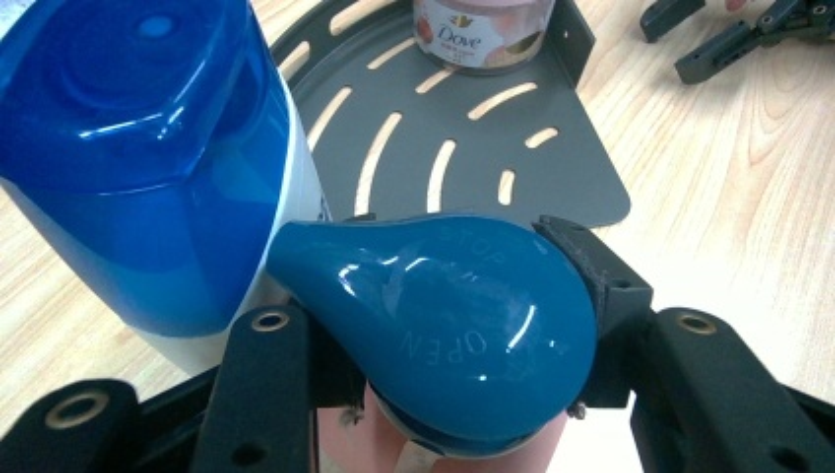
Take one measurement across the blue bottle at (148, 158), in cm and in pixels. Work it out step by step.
True span ≈ 4.4 cm
Opposite edges: (58, 249), (264, 43)
Span in pixels = √((264 - 58)² + (249 - 43)²) = 291 px
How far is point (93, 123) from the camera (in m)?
0.053
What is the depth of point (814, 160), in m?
0.259
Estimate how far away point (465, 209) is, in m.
0.239
